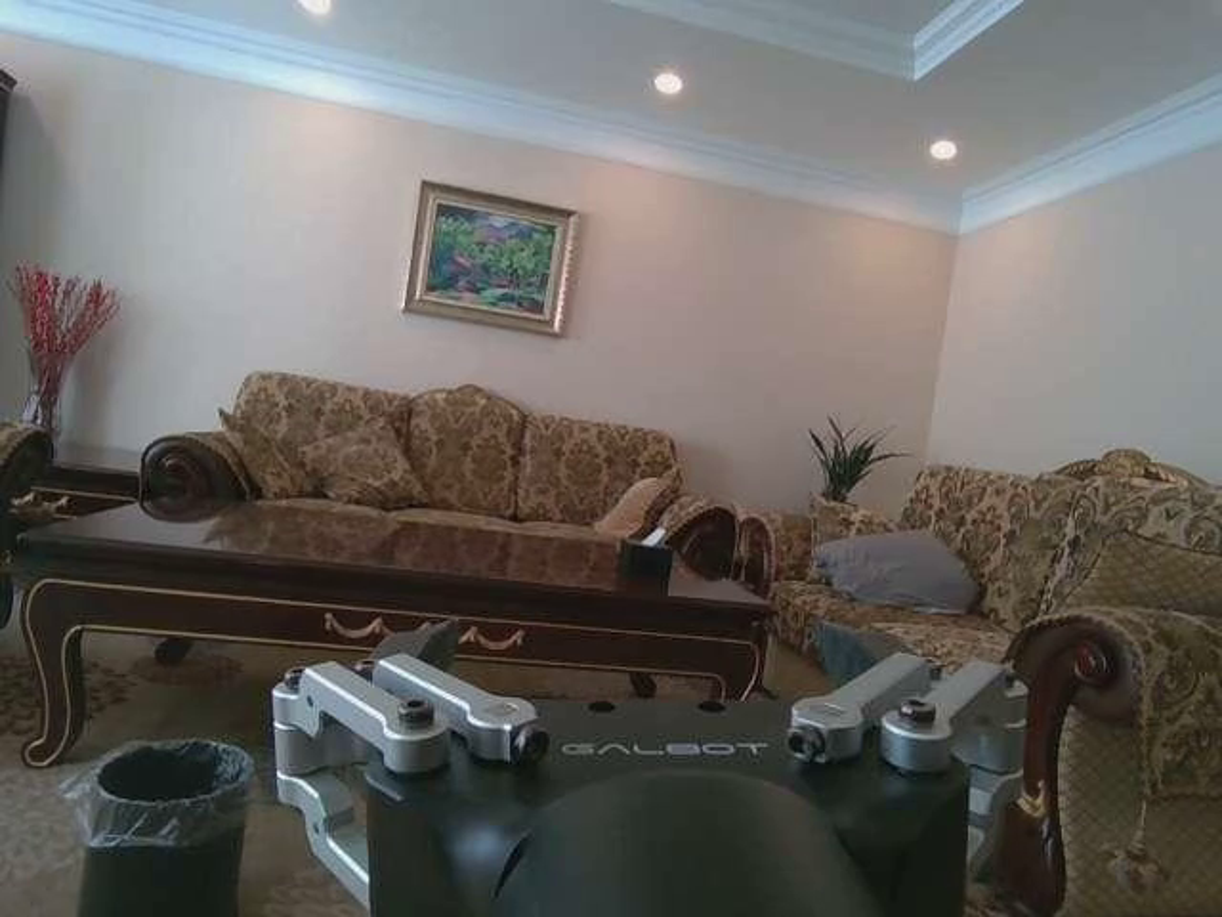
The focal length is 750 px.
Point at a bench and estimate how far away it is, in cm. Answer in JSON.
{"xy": [384, 574], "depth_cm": 168.8}
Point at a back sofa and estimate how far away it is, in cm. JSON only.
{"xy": [430, 461], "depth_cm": 344.5}
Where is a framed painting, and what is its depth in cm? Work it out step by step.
Location: (489, 260)
Edge pixels: (412, 245), (570, 271)
Apparent span = √((570 - 412)² + (271 - 245)²) = 160 px
True span ≈ 79.3 cm
Depth = focal length · true span / apparent span = 750 · 79.3 / 160 = 371.7 cm
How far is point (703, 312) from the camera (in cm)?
400.3
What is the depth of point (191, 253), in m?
3.494
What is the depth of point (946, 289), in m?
4.284
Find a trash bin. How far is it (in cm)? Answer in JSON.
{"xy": [161, 824], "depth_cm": 106.2}
